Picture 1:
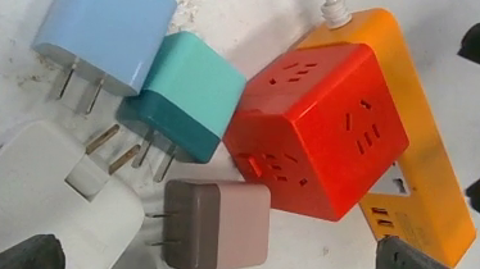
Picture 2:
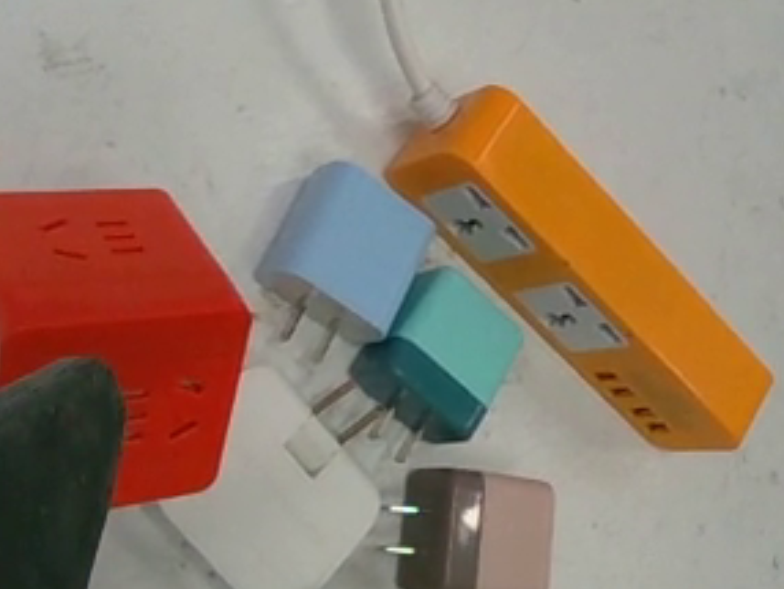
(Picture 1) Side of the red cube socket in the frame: right.
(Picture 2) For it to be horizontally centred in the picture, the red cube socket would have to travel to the right.
